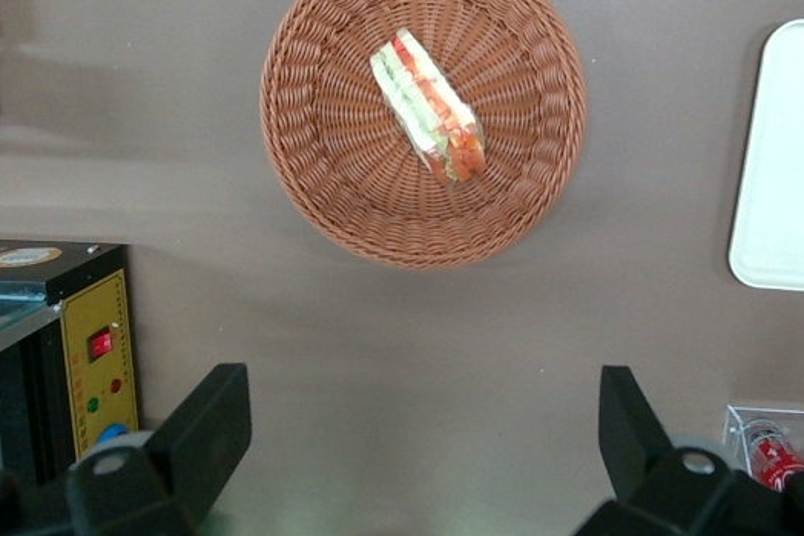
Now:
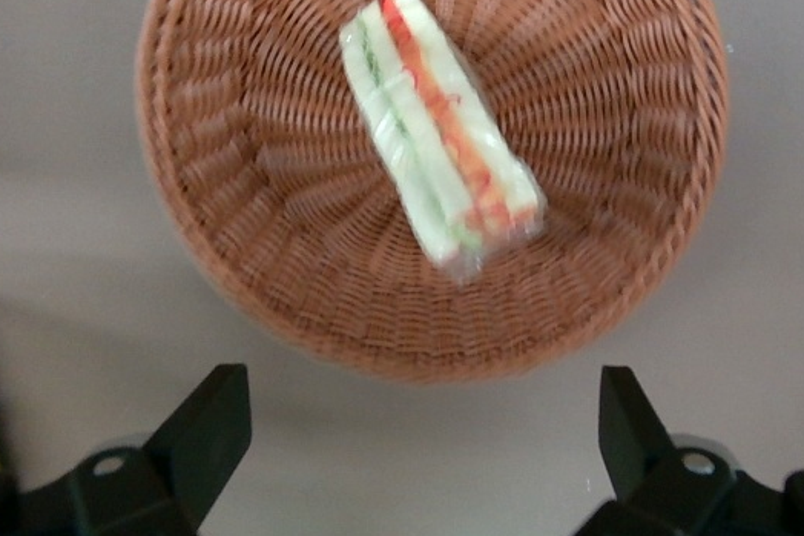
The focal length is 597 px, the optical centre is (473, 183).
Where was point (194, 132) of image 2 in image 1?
[287, 118]
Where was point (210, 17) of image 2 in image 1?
[300, 53]
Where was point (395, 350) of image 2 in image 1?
[404, 250]
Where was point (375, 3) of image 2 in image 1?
[389, 43]
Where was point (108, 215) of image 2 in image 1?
[222, 184]
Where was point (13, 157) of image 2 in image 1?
[168, 149]
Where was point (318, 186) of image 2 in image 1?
[356, 154]
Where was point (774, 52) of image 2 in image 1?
[619, 63]
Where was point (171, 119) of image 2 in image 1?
[277, 108]
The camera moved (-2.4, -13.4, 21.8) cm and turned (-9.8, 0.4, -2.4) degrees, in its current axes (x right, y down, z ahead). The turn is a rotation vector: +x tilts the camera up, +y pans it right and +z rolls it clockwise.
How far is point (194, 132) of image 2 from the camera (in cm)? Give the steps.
Match in image 1: (287, 118)
Lens distortion: small
Corrected for the turn = (287, 118) rotated by (9.8, -0.4, 2.4) degrees = (281, 3)
Shift in y = 3 - 132 = -129 px
Pixels from centre = 3 - 183 = -180 px
Depth = (focal length * move down - pixels from centre * move ahead) / shift = (597 * (-13.4) - (-180) * 21.8) / (-129) = (-7999.8 - (-3924)) / (-129) = -4075.8 / (-129) = 31.6 cm
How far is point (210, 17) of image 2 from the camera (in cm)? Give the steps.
Match in image 1: (300, 53)
Lens distortion: small
Corrected for the turn = (300, 53) rotated by (9.8, -0.4, 2.4) degrees = (294, -67)
Shift in x = 294 - 210 = 84 px
Pixels from centre = 294 - 473 = -179 px
Depth = (focal length * move right - pixels from centre * move ahead) / shift = (597 * (-2.4) - (-179) * 21.8) / 84 = (-1432.8 - (-3902.2)) / 84 = 2469.4 / 84 = 29.4 cm
